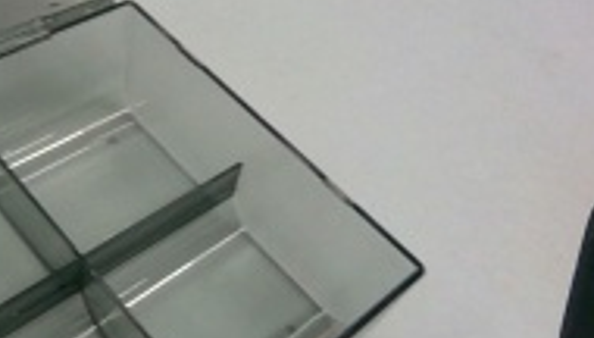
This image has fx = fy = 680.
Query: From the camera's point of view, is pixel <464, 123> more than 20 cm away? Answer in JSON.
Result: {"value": true}
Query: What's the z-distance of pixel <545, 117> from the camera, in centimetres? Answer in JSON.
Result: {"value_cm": 31.1}
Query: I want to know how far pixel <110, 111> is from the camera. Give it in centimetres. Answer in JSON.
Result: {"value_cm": 23.6}
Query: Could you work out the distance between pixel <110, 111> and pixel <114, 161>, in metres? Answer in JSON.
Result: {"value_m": 0.021}
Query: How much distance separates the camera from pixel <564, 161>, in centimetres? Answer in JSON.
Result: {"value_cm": 29.6}
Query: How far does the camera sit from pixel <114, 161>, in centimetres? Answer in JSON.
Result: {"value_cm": 22.5}
